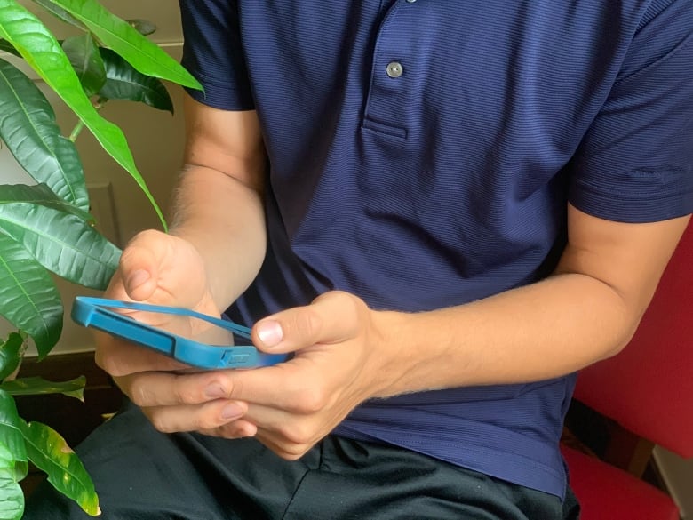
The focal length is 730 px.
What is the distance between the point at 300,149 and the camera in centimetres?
78

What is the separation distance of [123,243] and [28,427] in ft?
2.06

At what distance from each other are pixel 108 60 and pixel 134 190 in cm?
40

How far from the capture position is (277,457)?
73 cm

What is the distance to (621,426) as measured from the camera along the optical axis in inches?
35.8

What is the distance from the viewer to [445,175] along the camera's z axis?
69cm

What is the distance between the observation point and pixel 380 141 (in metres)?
0.70

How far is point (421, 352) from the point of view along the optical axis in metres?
0.63

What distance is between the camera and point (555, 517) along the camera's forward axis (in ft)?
2.38

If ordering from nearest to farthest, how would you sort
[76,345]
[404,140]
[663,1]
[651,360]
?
[663,1], [404,140], [651,360], [76,345]

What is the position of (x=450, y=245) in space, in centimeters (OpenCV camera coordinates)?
(10, -1, 73)

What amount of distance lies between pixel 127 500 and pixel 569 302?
0.45m

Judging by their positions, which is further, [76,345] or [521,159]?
[76,345]

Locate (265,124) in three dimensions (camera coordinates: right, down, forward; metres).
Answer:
(-0.09, -0.14, 0.77)

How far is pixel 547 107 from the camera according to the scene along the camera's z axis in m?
0.65

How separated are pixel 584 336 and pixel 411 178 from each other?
222 millimetres

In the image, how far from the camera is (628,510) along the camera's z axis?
83cm

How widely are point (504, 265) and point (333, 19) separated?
297 millimetres

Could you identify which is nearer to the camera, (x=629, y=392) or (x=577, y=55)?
(x=577, y=55)

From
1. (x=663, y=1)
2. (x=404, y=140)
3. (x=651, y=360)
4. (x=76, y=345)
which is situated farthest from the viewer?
(x=76, y=345)

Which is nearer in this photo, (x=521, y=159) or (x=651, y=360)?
(x=521, y=159)

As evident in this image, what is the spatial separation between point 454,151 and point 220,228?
0.84ft

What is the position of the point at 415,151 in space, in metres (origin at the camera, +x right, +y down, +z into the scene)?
(0.07, -0.10, 0.70)
